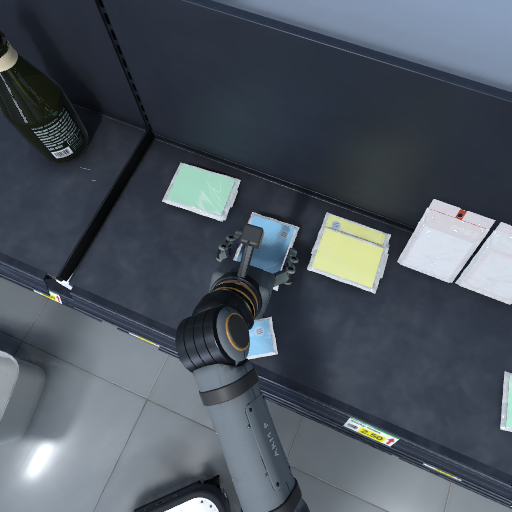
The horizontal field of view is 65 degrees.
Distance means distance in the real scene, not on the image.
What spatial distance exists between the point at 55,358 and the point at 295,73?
163.9 cm

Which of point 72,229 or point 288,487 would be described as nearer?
point 288,487

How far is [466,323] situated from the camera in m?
0.637

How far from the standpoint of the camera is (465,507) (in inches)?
59.22

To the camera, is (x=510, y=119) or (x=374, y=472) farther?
(x=374, y=472)

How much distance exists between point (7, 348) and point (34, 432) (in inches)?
14.64

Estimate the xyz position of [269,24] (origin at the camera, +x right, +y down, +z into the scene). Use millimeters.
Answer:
(15, -253, 441)

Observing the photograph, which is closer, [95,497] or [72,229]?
[72,229]

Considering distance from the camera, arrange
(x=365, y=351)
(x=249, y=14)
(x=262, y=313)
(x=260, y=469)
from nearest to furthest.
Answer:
1. (x=260, y=469)
2. (x=249, y=14)
3. (x=262, y=313)
4. (x=365, y=351)

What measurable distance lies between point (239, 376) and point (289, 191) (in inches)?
15.40

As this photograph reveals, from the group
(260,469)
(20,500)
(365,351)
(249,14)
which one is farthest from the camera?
(20,500)

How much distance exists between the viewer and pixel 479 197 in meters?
0.552

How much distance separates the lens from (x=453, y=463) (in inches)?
22.84

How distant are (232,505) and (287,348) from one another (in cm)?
119.6

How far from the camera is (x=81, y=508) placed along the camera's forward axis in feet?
4.956

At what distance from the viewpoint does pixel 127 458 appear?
1567 mm

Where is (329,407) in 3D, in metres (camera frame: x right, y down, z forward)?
(0.109, 0.225, 0.598)

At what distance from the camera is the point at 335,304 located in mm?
649

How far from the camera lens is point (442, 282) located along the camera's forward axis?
66.0 cm

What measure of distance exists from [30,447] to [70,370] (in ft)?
1.024

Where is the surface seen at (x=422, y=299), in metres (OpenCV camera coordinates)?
(0.269, 0.070, 0.650)

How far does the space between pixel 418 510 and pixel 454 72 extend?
1.589 metres

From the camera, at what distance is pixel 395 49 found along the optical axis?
1.640 feet
